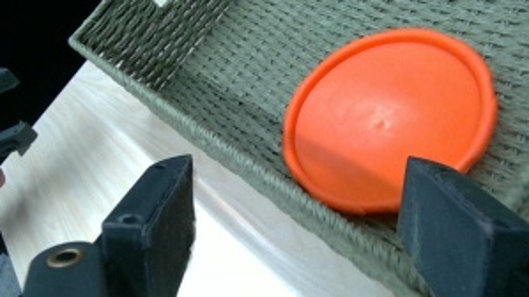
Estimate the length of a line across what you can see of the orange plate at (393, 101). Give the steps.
Physical size ≈ 14.5 cm
Opposite edges: (293, 172), (484, 64)
Size in the image = √((484 - 293)² + (172 - 64)²) = 219 px
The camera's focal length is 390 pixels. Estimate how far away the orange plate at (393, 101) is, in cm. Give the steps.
Distance from the camera = focal length · physical size / size in the image = 390 · 14.5 / 219 = 25.8 cm
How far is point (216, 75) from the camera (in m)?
0.416
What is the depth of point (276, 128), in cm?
34.2
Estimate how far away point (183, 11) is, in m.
0.422
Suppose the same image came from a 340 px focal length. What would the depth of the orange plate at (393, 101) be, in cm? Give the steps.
Distance from the camera = focal length · physical size / size in the image = 340 · 14.5 / 219 = 22.5 cm
